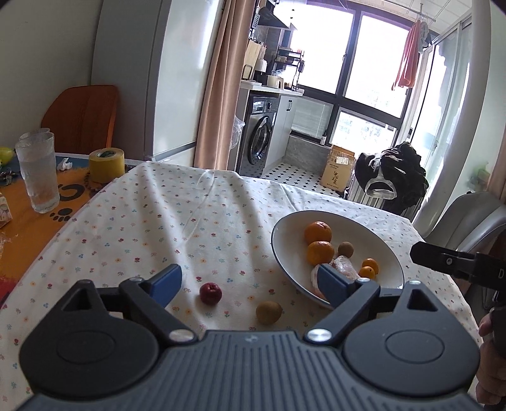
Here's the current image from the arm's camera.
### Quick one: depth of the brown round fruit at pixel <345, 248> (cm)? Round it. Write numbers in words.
Thirty-three centimetres

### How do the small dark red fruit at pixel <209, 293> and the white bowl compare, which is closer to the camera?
The small dark red fruit

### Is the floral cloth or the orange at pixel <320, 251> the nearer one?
The orange

